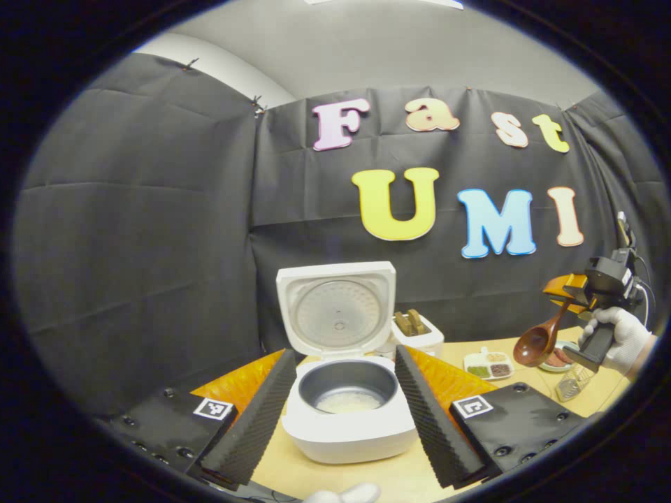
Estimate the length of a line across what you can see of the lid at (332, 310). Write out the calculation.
True size ≈ 26.0 cm
Edge pixels: (282, 315), (393, 305)
Apparent size = sqrt((393 - 282)^2 + (315 - 305)^2) = 111 px
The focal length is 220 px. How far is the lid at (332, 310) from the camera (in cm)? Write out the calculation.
Depth = focal length * true size / apparent size = 220 * 26.0 / 111 = 51.5 cm
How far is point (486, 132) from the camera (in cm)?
74.4
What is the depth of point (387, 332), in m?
0.515
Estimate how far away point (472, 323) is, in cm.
84.6
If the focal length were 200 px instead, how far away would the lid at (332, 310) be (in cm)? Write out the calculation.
Depth = focal length * true size / apparent size = 200 * 26.0 / 111 = 46.8 cm
